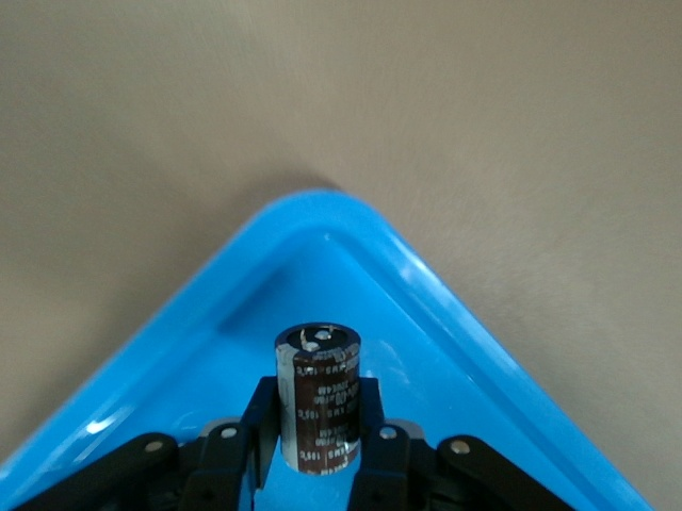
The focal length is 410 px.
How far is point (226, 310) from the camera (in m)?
0.196
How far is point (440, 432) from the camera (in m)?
0.222
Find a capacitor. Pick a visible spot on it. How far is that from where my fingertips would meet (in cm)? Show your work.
Where the fingertips would meet: at (318, 416), depth ≈ 16.4 cm
Capacitor: at (318, 353), depth ≈ 13.2 cm
Forward = object depth − fingertip depth = 13.2 − 16.4 = -3.2 cm
Right of the fingertips ≈ 0.2 cm
Down from the fingertips ≈ -3.2 cm
Total distance = √(forward² + right² + down²) = √((-3.2)² + 0.2² + (-3.2)²) = 4.5 cm
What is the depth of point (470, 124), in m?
0.184
